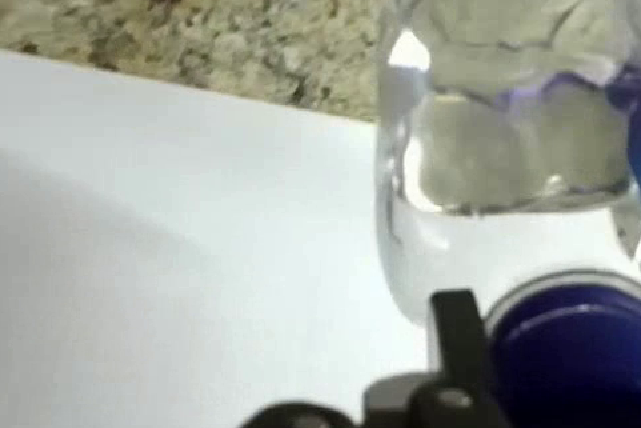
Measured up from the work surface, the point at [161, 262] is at 0.149 metres.
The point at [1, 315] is 0.194 metres above the work surface.
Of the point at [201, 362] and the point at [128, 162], the point at [128, 162] is lower.
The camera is 0.462 metres above the work surface.
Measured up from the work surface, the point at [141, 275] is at 0.159 metres.
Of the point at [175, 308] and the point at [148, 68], the point at [148, 68] is lower.
